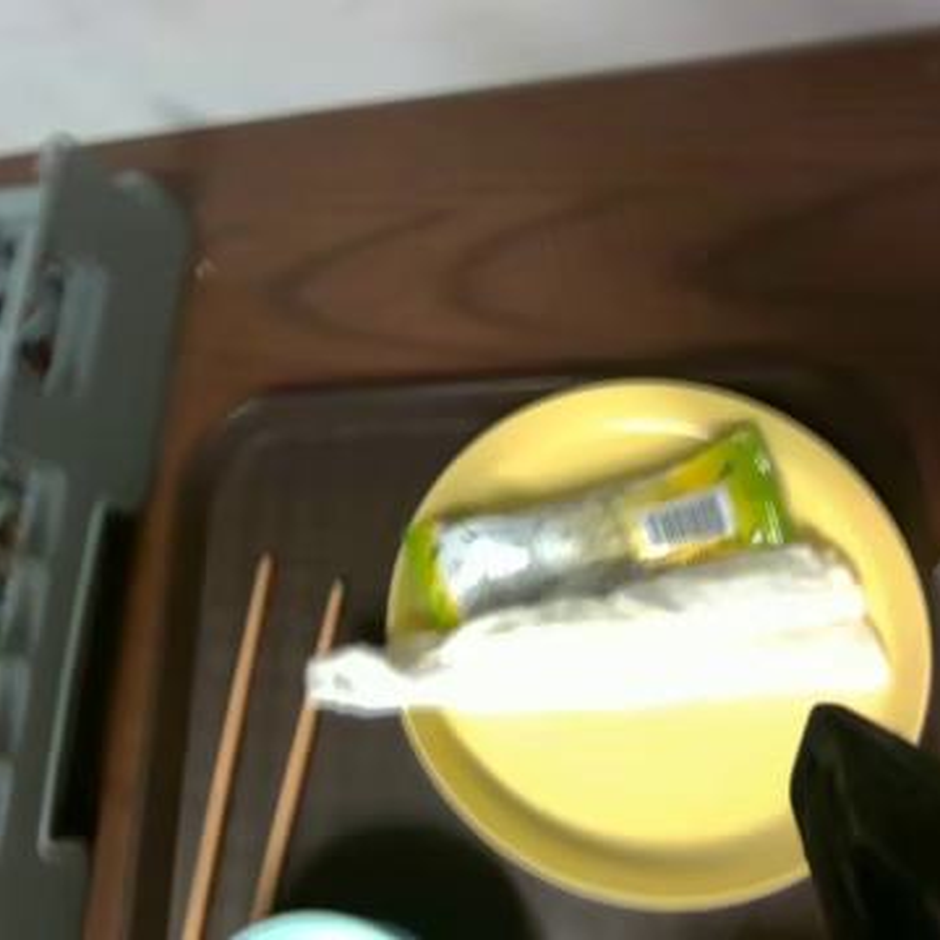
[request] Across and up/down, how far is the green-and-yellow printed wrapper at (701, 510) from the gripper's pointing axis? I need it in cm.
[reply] right by 11.9; down by 7.0
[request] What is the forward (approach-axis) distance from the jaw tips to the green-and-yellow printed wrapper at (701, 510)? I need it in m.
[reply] 0.199
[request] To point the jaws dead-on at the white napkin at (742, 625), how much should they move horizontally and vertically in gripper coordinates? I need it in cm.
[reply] right by 13.0; down by 10.1
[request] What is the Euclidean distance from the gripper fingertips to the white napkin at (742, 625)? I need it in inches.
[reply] 9.4
